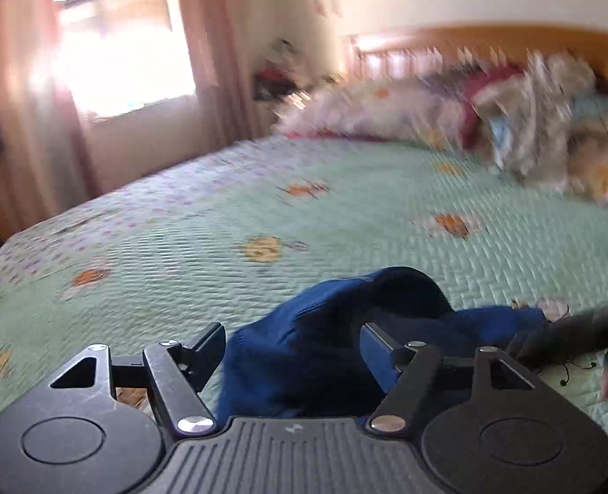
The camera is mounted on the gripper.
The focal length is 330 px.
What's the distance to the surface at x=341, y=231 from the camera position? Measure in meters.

0.629

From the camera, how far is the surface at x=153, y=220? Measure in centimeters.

89.2

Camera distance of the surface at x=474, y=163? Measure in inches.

34.6

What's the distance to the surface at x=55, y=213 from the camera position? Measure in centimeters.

173.3

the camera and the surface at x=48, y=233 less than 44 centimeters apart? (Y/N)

N

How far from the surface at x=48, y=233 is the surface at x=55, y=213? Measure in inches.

37.8

